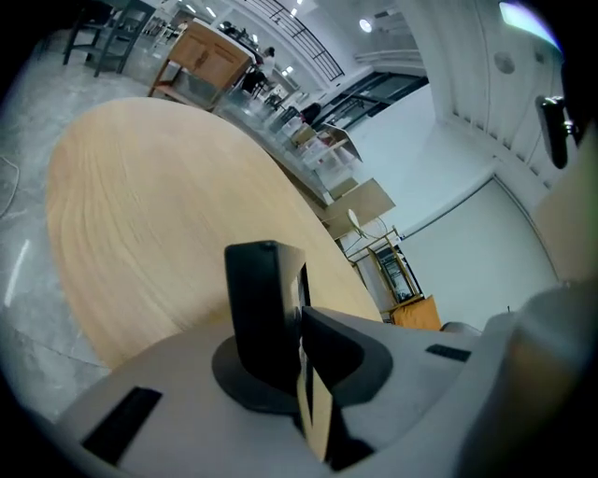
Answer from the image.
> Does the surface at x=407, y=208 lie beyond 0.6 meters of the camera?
Yes.
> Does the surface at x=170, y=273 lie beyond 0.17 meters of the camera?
No.
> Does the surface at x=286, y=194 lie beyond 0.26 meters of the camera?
Yes.
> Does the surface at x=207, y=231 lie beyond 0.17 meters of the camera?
No.
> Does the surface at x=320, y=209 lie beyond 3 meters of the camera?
No.
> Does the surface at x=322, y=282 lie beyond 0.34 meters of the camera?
No.
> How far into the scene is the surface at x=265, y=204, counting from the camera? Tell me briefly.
Along the camera's viewing axis, the surface at x=265, y=204 is 0.256 meters out.
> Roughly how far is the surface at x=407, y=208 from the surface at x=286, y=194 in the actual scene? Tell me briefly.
Going straight from the surface at x=407, y=208 to the surface at x=286, y=194 covers 1.789 meters.
